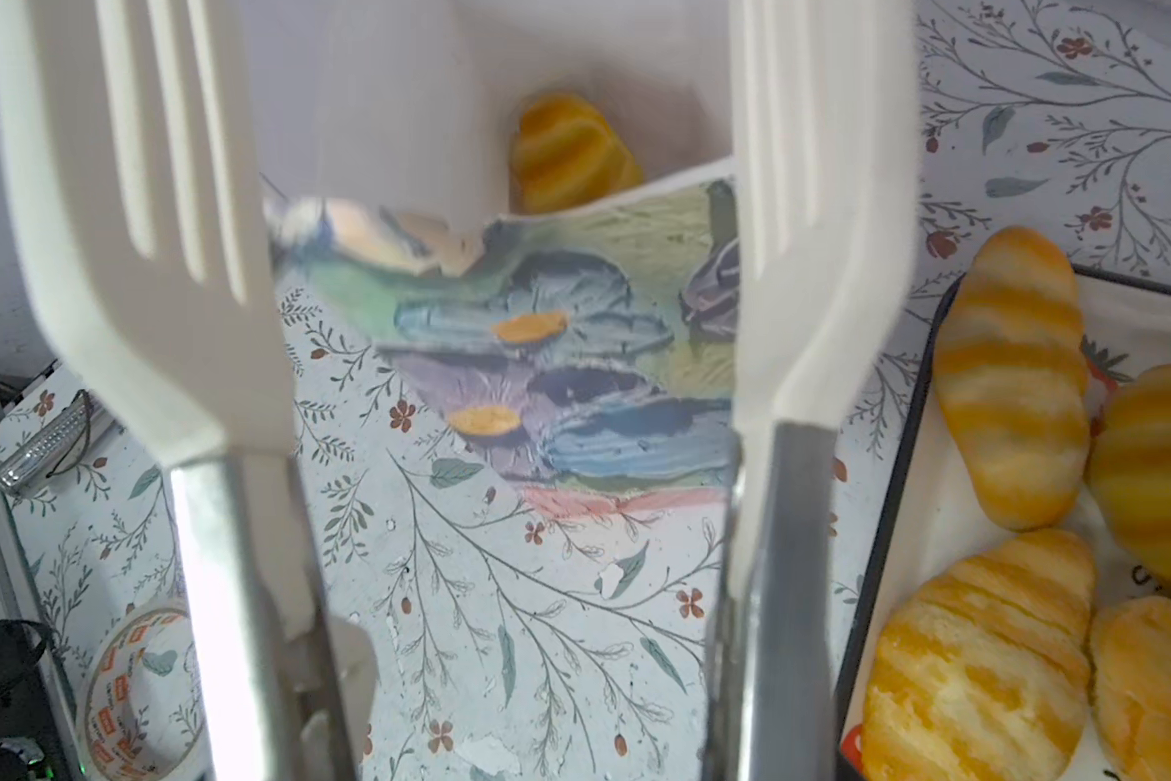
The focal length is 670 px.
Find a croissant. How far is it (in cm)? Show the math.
Pixel: (1009, 363)
Opposite edges: (998, 233), (1023, 529)
Apparent size = √((1023 − 998)² + (529 − 233)²) = 297 px
Physical size ≈ 12.9 cm
Depth = focal length × physical size ÷ apparent size = 670 × 12.9 ÷ 297 = 29.1 cm
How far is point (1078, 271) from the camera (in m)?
0.338
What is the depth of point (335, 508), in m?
0.402
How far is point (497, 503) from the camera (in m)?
0.377
